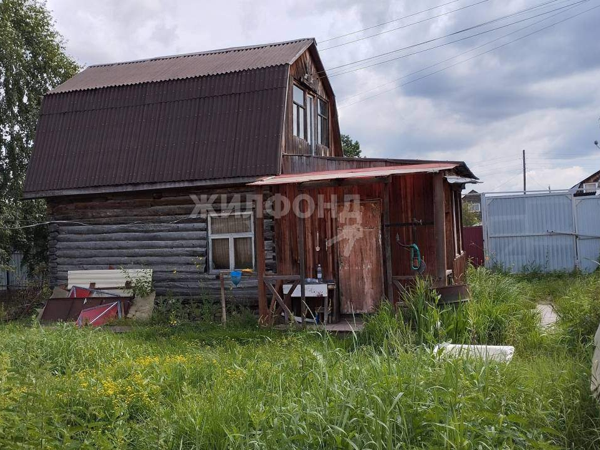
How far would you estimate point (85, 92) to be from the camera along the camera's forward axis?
47.9ft

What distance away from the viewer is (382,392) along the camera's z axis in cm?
442

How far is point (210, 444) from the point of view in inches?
177

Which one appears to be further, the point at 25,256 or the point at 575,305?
the point at 25,256

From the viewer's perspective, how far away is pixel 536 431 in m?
3.90

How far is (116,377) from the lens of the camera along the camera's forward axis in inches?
242

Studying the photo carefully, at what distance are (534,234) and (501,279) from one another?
611cm

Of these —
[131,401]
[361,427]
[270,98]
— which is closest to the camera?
[361,427]

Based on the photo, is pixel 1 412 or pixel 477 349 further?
pixel 477 349

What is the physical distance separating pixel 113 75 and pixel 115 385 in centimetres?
1218

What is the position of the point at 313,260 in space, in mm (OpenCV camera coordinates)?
(260, 716, 11623)

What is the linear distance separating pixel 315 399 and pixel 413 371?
2.78 feet

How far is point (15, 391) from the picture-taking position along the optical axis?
4.95m

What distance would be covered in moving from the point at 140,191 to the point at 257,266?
12.4 feet

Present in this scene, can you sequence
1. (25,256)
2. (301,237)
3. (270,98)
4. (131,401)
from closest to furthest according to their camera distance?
(131,401) → (301,237) → (270,98) → (25,256)

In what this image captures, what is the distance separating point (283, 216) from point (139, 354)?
5124 mm

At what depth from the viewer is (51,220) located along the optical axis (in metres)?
14.4

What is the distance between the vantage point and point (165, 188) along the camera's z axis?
13.0m

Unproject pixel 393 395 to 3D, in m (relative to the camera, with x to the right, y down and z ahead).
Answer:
(0.70, 1.27, 4.33)

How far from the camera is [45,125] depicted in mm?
14659

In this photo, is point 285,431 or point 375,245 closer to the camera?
point 285,431

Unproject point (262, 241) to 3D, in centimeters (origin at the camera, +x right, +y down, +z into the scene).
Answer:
(-69, 30, 1054)

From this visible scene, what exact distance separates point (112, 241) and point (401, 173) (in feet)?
25.4
